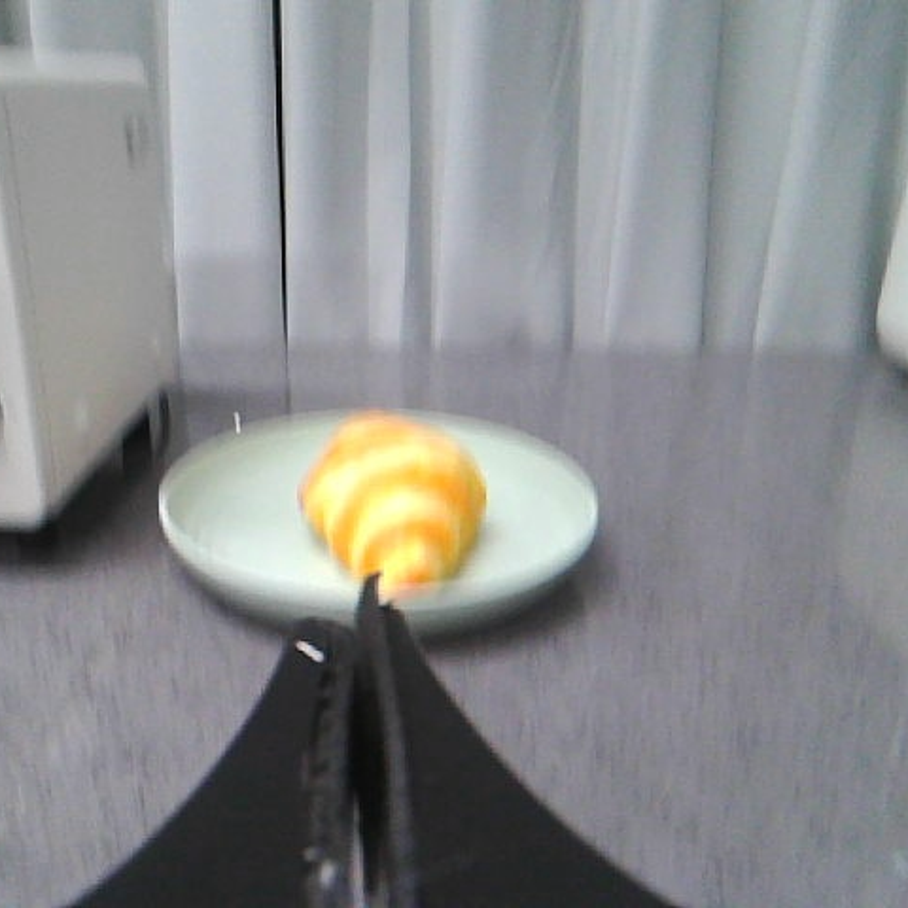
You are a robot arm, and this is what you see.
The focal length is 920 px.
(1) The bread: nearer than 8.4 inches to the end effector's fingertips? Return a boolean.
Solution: false
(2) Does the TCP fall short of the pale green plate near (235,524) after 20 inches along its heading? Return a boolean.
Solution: false
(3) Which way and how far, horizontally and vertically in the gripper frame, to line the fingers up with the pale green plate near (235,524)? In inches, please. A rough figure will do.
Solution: The gripper should go 2 inches left and 5 inches down.
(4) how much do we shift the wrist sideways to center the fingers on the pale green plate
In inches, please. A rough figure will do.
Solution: I'd say 2 inches left.
